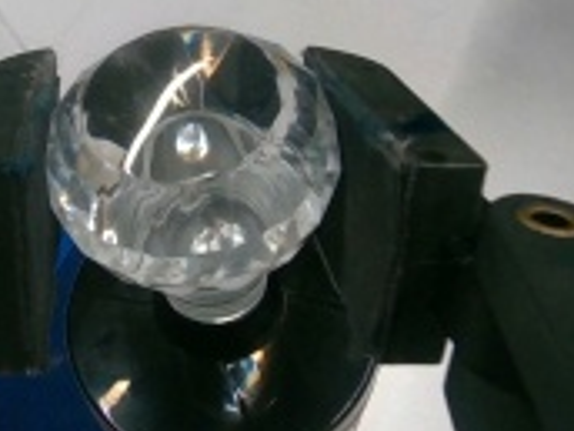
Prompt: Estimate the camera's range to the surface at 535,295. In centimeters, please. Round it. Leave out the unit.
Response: 7

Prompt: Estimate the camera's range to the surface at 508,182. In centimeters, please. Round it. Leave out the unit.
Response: 31

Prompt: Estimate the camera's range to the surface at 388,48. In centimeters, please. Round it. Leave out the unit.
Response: 35

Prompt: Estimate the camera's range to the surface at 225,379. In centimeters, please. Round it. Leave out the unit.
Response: 11

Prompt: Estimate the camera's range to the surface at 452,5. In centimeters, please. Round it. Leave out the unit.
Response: 37

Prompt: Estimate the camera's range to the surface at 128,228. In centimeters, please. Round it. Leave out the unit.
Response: 8

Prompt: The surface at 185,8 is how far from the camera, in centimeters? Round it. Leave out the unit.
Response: 37

